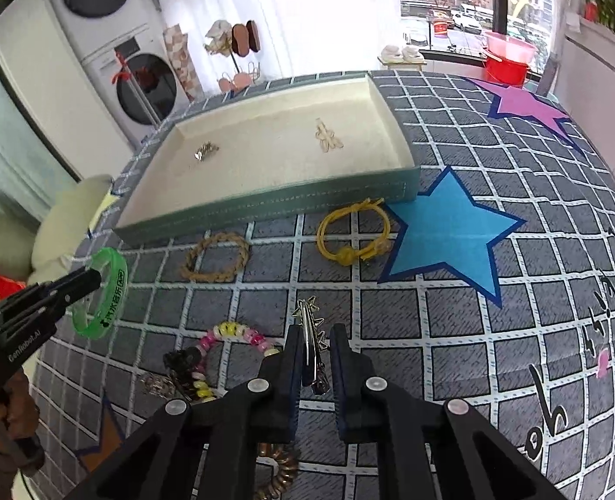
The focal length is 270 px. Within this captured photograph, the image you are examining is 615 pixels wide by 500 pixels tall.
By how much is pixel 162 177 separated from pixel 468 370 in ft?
1.23

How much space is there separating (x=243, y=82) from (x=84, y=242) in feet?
5.36

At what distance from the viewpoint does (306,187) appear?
0.19 meters

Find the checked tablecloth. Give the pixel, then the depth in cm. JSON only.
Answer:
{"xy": [408, 317], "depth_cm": 15.4}

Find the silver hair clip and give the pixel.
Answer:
(308, 317)

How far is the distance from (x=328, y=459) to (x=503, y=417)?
10.8 centimetres

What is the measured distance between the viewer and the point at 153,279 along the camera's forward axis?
21.8 cm

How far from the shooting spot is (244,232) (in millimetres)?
221

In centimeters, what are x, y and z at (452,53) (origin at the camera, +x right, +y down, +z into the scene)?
(98.0, -138.4, 128.5)

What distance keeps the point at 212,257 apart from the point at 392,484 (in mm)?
206

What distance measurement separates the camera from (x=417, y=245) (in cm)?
18.1

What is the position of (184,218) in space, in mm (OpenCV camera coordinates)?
(-106, -28, 213)

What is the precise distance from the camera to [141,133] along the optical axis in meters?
1.23

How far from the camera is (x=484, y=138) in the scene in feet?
0.76

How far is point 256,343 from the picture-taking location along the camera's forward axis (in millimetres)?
161

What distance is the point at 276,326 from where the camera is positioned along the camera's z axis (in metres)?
0.17

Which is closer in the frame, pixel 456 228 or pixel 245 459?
pixel 245 459

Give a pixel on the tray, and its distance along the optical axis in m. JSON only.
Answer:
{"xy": [278, 203], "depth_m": 0.205}

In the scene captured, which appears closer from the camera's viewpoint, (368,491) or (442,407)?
(442,407)

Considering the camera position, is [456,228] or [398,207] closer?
[456,228]
